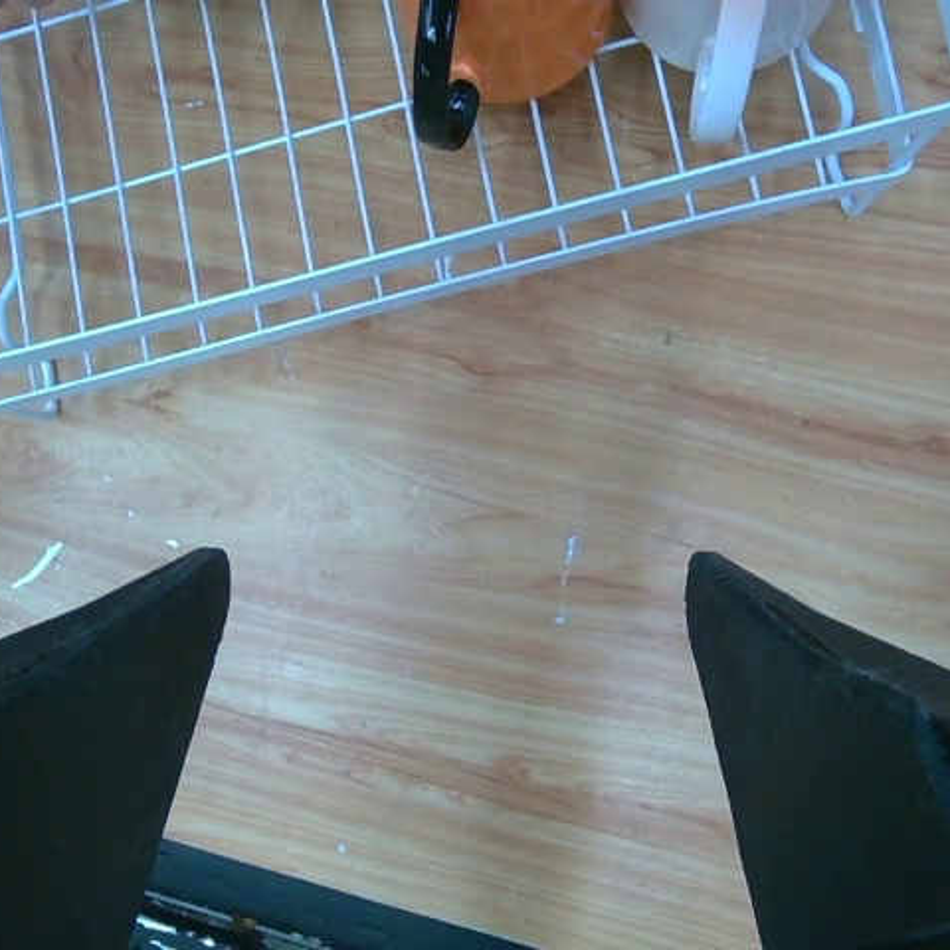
Tell me the along-axis distance from the gripper's tips to the mug located at [723, 40]. Give it in mm. No need to be exact. Digits only.
194
How much left-right adjustment before the fingers are lined up with the mug located at [723, 40]? Give it in mm. No need to be exact. Digits only. Positive means right.
86
